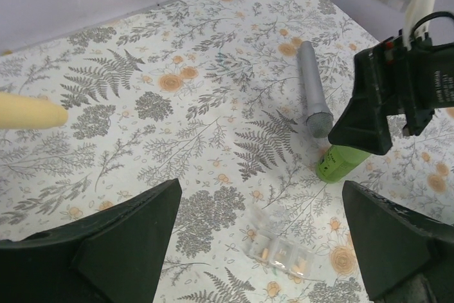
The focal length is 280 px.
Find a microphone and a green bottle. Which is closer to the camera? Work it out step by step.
Microphone: at (320, 116), depth ≈ 47.9 cm
Green bottle: at (343, 158), depth ≈ 40.2 cm
Depths: 40.2 < 47.9
Answer: green bottle
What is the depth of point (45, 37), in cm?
47.9
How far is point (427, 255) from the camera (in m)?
0.07
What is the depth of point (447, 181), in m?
0.54
